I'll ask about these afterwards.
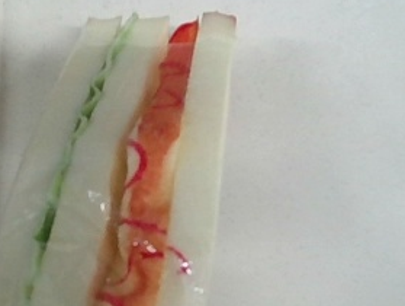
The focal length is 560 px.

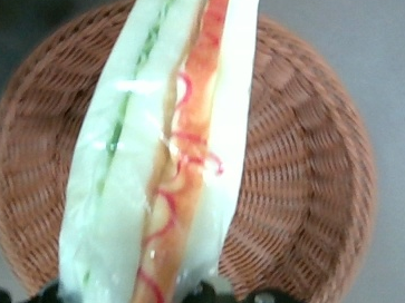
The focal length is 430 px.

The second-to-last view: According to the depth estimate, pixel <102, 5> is 0.214 meters from the camera.
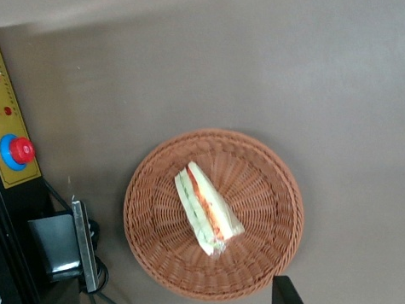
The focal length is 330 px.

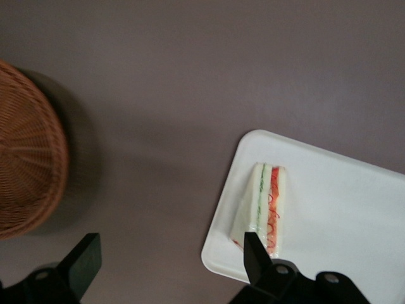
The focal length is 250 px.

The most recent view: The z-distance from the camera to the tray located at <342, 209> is 0.408 meters.
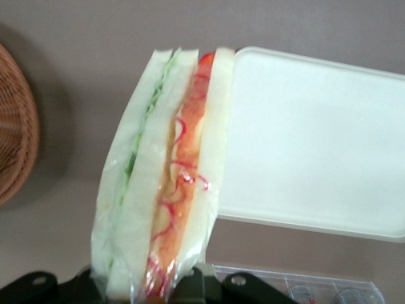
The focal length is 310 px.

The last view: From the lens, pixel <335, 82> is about 0.459 meters away.
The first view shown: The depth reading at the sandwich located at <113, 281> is 0.113 meters.
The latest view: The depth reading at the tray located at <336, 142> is 0.487 meters.
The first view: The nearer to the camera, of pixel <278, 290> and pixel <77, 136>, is pixel <77, 136>.
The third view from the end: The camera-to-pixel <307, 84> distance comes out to 0.545 meters.
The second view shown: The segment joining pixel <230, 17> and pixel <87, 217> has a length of 0.086 meters.
